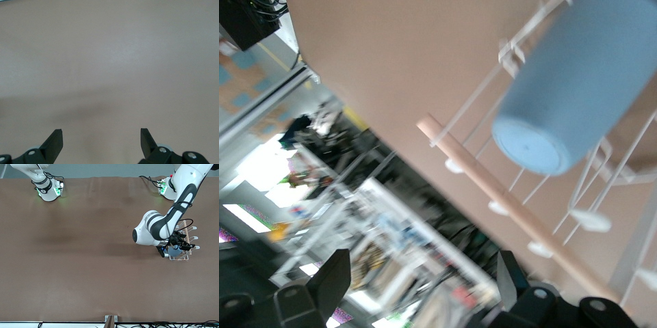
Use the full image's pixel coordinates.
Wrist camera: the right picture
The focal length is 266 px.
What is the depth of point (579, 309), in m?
0.100
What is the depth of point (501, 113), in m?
0.157
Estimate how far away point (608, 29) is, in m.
0.142
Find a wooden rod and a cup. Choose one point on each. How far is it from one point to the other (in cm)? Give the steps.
Wooden rod: pixel (507, 208), depth: about 21.1 cm
Cup: pixel (575, 85), depth: about 13.6 cm
Gap across the image: about 7.7 cm
Depth gap = 21.1 - 13.6 = 7.5 cm
Total distance = sqrt(gap across the image^2 + depth gap^2) = sqrt(7.7^2 + 7.5^2) = 10.7 cm
